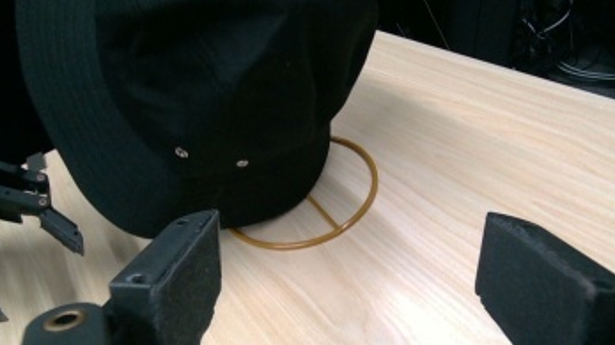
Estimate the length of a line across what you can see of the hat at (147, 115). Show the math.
Physical size ≈ 20.6 cm
Edge pixels: (39, 115), (335, 115)
Size in pixels = 335 - 39 = 296 px
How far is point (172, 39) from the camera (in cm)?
19.7
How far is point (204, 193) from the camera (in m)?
0.280
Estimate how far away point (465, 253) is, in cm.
29.6
